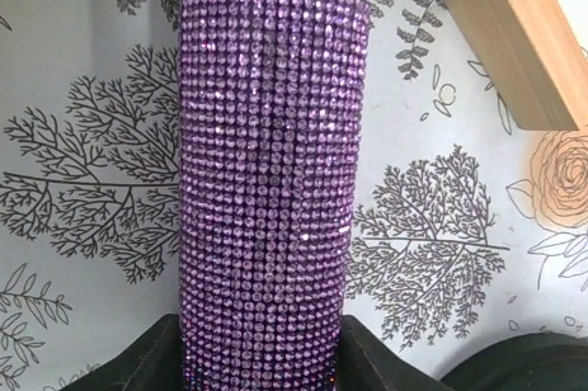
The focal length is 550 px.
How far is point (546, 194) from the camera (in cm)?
18.0
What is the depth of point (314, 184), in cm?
10.6
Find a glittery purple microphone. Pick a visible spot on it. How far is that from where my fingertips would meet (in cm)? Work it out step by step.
Where the fingertips would meet: pixel (262, 319), depth ≈ 14.9 cm
Glittery purple microphone: pixel (273, 4), depth ≈ 9.6 cm
Ahead = object depth - fingertip depth = 9.6 - 14.9 = -5.3 cm
Right of the fingertips ≈ 0.3 cm
Down from the fingertips ≈ -6.2 cm
Straight-line distance = √(ahead² + right² + down²) = √((-5.3)² + 0.3² + (-6.2)²) = 8.2 cm
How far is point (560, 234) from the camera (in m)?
0.185
